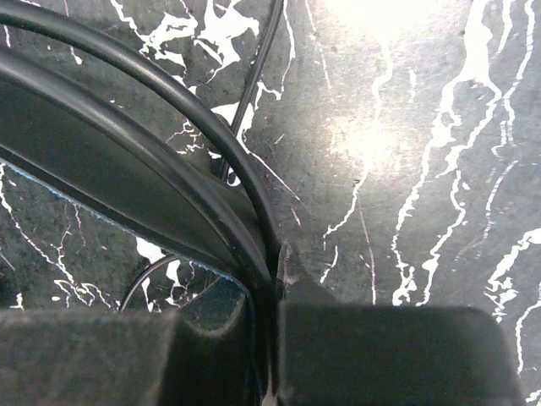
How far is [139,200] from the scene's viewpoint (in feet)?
0.322

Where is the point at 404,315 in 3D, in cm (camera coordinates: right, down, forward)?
(1.2, 1.0, 3.3)

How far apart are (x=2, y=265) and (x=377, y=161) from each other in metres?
0.186

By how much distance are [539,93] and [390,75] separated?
0.064m

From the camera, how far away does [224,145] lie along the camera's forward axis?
11.8 centimetres

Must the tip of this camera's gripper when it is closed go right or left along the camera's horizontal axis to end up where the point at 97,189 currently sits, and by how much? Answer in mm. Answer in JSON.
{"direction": "left", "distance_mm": 44}

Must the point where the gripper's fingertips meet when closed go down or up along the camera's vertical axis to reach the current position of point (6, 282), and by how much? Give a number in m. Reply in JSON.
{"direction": "down", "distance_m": 0.021}

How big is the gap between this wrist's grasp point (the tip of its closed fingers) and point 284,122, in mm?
53

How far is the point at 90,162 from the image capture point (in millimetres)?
96

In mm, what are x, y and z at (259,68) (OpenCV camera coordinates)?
(-4, -52, 142)

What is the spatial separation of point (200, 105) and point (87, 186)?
40mm

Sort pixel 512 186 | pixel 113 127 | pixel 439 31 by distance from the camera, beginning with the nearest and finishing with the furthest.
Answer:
pixel 113 127 → pixel 439 31 → pixel 512 186

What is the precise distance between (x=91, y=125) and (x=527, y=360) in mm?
270

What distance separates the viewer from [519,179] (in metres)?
0.162

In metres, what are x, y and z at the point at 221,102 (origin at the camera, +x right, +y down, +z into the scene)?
(-0.020, -0.040, 0.148)

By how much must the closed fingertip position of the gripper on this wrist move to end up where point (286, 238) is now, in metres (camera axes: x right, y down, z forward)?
(0.007, -0.002, 0.028)

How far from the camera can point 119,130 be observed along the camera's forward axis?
0.299ft

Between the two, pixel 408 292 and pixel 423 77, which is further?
pixel 408 292

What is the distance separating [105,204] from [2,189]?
0.105m

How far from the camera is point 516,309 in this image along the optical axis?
0.200 meters

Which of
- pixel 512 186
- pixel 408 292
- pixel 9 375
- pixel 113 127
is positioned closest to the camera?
pixel 9 375

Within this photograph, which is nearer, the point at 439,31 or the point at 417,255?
the point at 439,31

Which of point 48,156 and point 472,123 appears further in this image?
point 472,123

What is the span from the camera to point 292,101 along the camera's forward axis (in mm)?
148

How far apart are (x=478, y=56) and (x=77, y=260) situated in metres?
0.200

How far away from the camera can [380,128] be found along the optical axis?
15.2 centimetres

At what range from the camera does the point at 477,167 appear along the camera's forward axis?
6.29 inches
